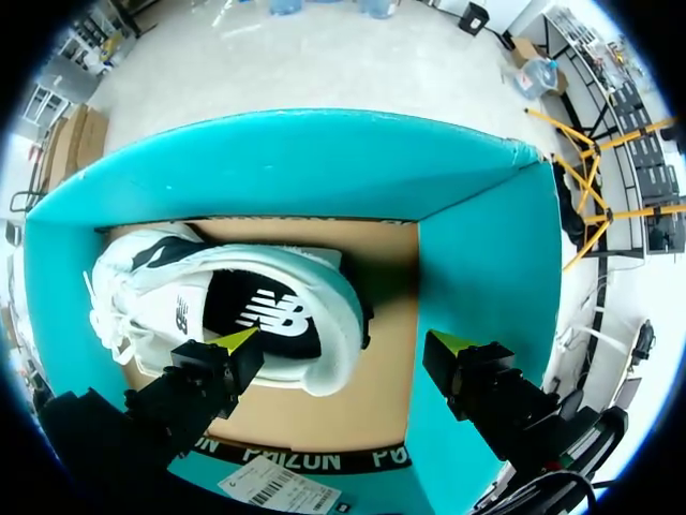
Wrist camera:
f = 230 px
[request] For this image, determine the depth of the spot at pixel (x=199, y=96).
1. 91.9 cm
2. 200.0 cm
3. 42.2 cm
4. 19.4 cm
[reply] 4. 19.4 cm
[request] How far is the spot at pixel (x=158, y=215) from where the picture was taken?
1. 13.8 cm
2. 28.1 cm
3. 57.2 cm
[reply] 1. 13.8 cm
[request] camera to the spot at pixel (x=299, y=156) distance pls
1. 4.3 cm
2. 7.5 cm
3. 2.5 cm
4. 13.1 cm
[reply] 2. 7.5 cm
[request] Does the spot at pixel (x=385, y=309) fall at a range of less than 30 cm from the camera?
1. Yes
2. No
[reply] 1. Yes
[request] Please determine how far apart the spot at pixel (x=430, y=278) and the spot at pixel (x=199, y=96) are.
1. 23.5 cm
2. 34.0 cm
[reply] 2. 34.0 cm
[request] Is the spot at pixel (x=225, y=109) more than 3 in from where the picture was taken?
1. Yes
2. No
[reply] 1. Yes
